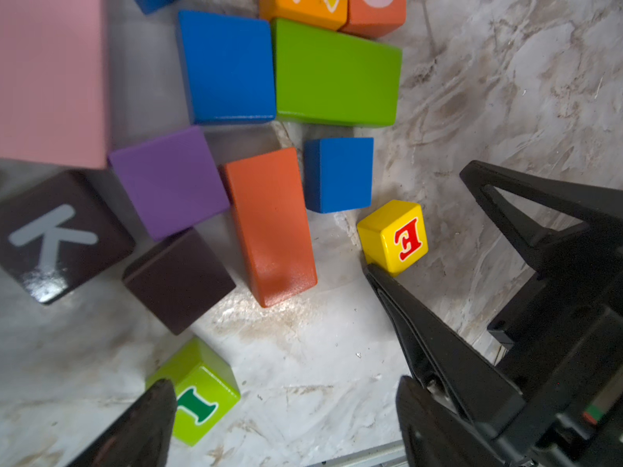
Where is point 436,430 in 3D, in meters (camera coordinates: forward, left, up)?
(0.071, -0.032, -0.048)

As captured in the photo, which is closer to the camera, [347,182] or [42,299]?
[42,299]

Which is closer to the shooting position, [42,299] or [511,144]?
[42,299]

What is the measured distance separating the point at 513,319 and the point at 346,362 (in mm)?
99

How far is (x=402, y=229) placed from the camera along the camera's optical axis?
0.14 meters

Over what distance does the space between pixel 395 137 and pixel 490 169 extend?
0.186 ft

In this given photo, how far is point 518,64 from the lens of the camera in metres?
0.19

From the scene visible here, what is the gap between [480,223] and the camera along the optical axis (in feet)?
0.68

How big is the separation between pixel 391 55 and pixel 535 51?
5.63 inches

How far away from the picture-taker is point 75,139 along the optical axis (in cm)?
6.9

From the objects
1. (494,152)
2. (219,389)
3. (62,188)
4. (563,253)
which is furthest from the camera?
(494,152)

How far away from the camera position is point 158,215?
83 mm

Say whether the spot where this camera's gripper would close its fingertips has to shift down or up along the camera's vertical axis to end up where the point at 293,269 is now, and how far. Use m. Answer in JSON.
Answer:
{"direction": "up", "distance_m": 0.039}

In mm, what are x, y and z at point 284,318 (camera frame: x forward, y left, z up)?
(137, 15, -43)

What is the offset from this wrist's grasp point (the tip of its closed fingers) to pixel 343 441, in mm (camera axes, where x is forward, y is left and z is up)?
(94, -31, -86)

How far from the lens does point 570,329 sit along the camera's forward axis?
0.402 feet

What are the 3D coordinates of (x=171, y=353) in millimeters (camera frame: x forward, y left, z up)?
(110, 63, -50)

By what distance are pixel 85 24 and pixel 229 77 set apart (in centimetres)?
3.9

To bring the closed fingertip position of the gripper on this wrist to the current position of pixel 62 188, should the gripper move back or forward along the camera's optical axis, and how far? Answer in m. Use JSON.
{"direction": "back", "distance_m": 0.024}

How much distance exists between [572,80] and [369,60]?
0.690 ft

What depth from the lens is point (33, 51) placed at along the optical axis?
0.202 feet

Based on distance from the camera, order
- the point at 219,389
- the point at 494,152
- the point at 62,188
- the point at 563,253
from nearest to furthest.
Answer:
the point at 62,188
the point at 219,389
the point at 563,253
the point at 494,152

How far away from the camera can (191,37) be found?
0.08m

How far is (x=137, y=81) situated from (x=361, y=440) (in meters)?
0.24

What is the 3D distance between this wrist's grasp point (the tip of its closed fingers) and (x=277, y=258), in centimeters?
4.7

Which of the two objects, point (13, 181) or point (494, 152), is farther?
point (494, 152)

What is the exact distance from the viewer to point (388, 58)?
0.12 m
